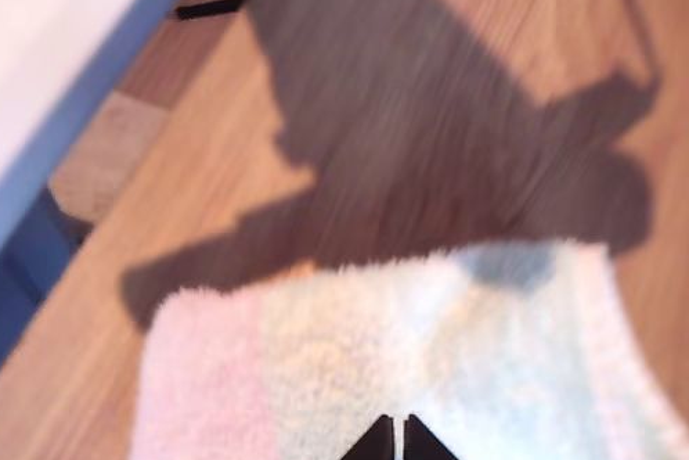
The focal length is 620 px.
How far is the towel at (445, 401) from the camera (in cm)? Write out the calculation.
Actual size ≈ 15.0 cm
Edges: (140, 395), (671, 406)
Apparent size = √((671 - 140)² + (406 - 395)²) = 531 px
Distance = focal length × actual size / apparent size = 620 × 15.0 / 531 = 17.5 cm
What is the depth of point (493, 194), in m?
0.207
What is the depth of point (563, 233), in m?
0.204
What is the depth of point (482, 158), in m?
0.212
